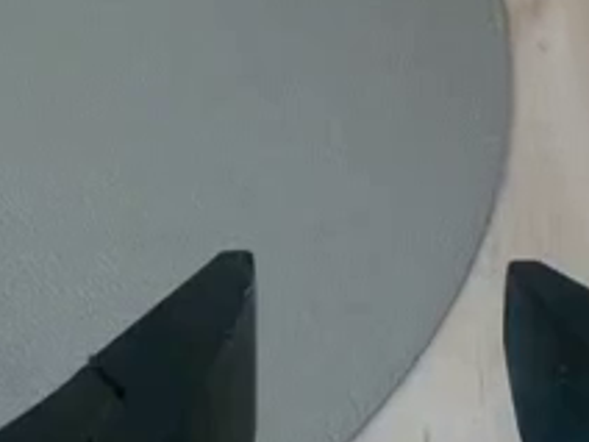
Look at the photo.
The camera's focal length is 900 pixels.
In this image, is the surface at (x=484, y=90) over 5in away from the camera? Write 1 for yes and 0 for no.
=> 1
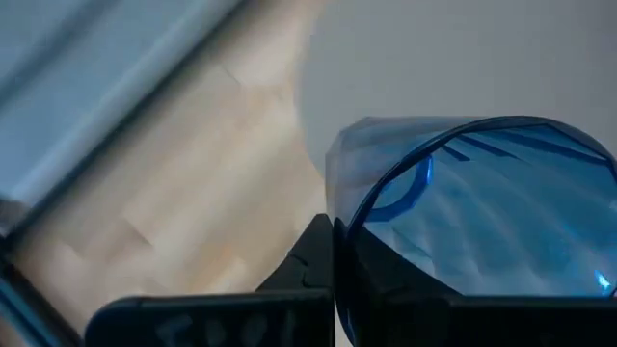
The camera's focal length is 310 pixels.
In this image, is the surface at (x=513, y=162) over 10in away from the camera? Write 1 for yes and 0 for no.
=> 0
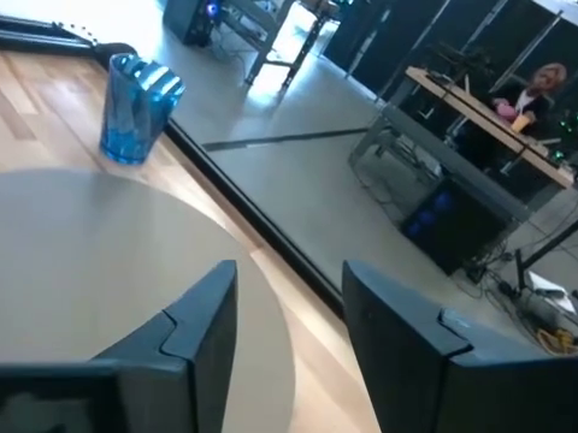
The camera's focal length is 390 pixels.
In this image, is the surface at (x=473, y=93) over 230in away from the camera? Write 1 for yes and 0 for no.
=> 0
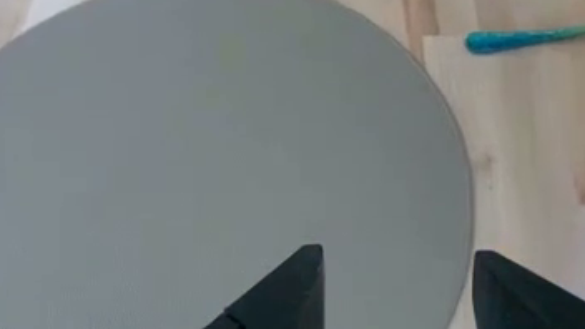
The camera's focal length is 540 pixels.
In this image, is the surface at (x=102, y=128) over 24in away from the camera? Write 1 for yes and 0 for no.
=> 0
